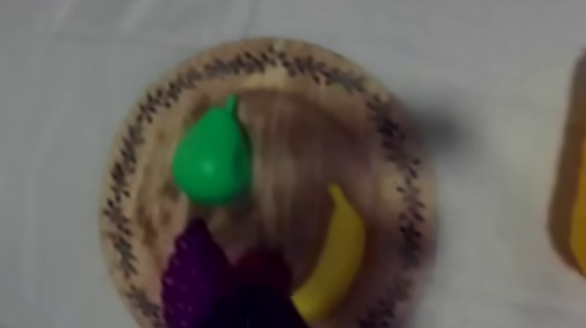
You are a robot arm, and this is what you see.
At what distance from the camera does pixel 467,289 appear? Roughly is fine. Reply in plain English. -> That's 40 cm.
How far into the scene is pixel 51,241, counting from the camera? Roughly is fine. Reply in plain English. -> About 47 cm.
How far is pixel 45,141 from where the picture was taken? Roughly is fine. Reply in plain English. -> It's 48 cm away.
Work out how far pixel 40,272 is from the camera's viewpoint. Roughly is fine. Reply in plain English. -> I'd say 47 cm.
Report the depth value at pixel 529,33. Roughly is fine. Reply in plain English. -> 42 cm.
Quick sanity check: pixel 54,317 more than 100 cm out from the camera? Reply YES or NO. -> NO
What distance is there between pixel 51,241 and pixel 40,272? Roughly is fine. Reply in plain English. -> About 4 cm.
